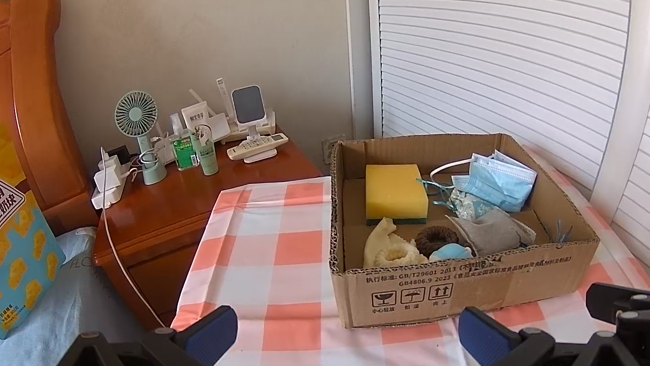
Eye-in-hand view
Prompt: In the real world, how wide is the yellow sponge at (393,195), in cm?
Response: About 6.8 cm

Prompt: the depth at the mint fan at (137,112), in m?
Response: About 0.595 m

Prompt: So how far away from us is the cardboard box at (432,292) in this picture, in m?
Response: About 0.272 m

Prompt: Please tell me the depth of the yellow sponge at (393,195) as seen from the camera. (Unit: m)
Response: About 0.377 m

